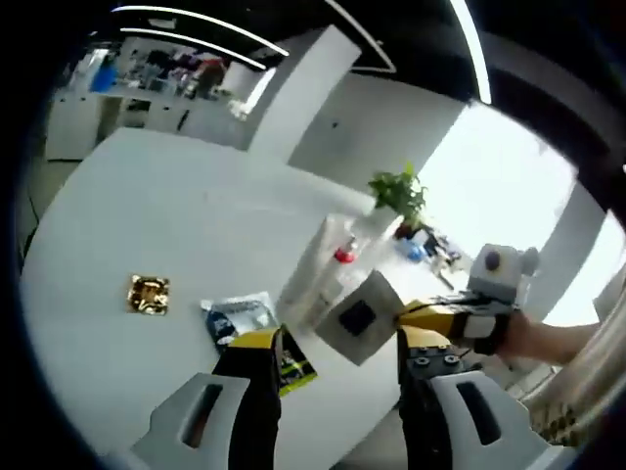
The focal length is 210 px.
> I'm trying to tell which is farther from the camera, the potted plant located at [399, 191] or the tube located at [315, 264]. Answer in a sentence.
Checking the potted plant located at [399, 191] against the tube located at [315, 264], the farther from the camera turns out to be the potted plant.
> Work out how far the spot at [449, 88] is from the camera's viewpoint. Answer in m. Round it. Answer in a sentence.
In this image, the depth of the spot at [449, 88] is roughly 1.96 metres.
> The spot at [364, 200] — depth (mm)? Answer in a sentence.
The spot at [364, 200] has a depth from the camera of 1519 millimetres.
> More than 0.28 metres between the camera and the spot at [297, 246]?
yes
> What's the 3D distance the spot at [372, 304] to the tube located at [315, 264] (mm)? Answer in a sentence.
The 3D distance between the spot at [372, 304] and the tube located at [315, 264] comes to 132 millimetres.
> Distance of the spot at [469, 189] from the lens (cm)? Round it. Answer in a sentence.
Relative to the camera, the spot at [469, 189] sits at a depth of 202 centimetres.
